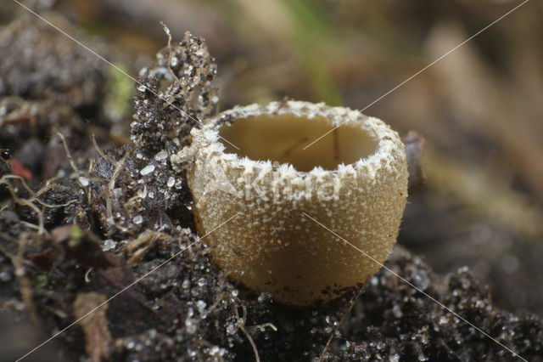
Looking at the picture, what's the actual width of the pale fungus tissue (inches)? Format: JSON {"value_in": 0.5}
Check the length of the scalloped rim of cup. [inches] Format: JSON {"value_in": 0.5}
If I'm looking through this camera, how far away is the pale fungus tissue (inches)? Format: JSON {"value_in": 1.5}
